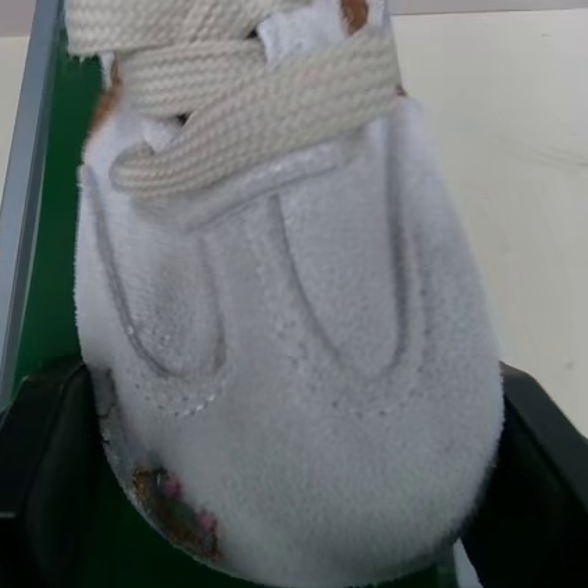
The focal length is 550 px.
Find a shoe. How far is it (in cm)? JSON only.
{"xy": [285, 330], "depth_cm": 6.8}
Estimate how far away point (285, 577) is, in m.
0.070
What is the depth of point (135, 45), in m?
0.071
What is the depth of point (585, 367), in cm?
17.1
